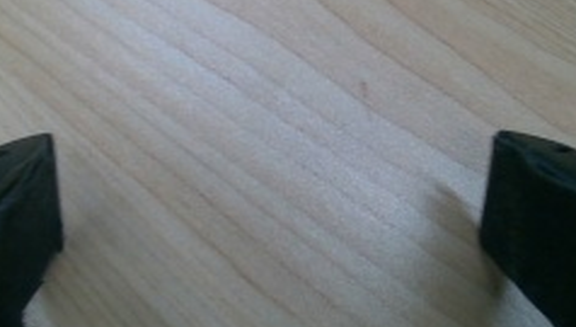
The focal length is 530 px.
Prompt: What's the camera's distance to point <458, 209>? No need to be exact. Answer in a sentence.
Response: That's 0.11 metres.

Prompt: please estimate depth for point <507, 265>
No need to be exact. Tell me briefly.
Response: 0.10 metres from the camera.

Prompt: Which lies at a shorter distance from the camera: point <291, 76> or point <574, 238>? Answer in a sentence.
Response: It's point <574, 238>.

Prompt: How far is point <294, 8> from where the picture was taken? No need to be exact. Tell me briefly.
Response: Somewhere near 0.12 metres.

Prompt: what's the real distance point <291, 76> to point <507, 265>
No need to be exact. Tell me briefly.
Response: Best guess: 0.06 metres.

